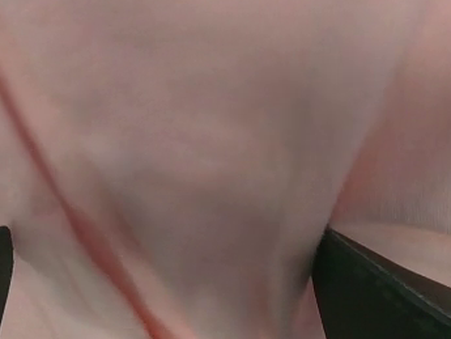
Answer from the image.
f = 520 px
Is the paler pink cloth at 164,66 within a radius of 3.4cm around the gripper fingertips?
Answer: no
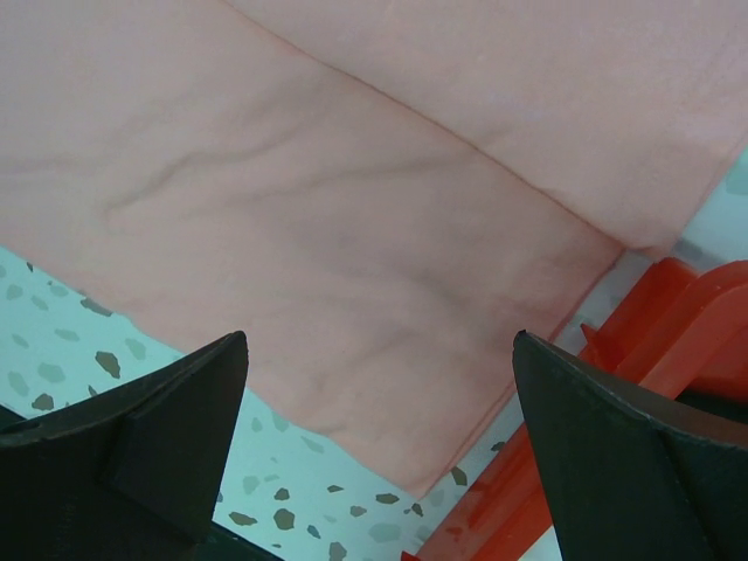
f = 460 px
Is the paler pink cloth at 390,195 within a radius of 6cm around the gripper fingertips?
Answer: no
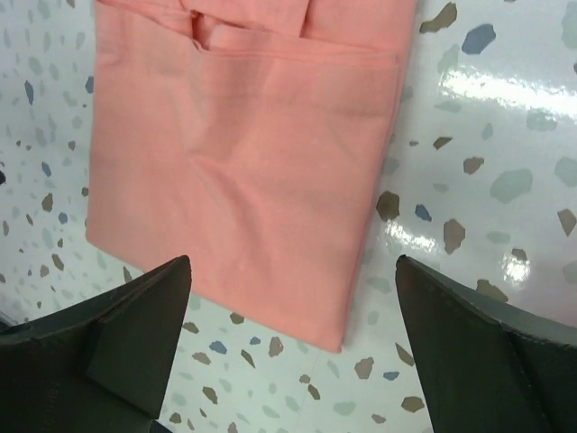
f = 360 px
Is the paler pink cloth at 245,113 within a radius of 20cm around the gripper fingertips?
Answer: yes
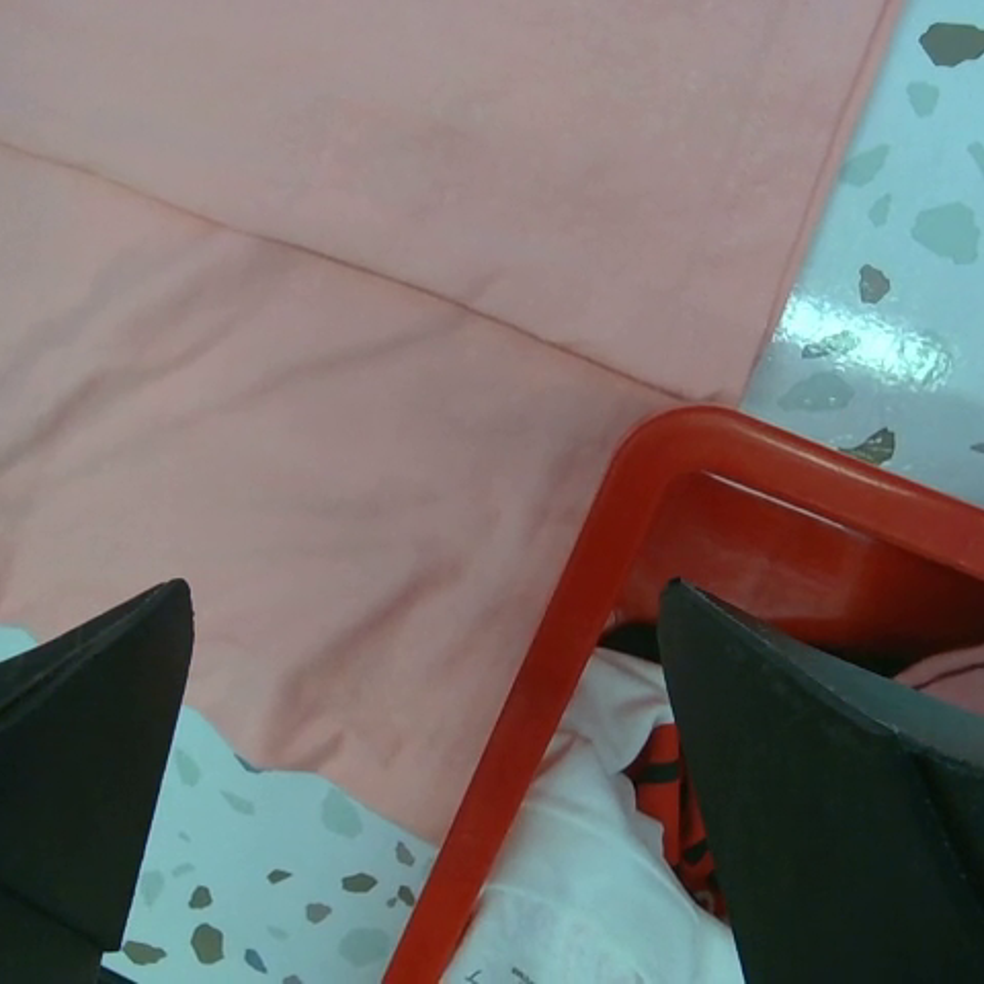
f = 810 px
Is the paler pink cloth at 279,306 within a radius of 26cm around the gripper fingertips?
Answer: yes
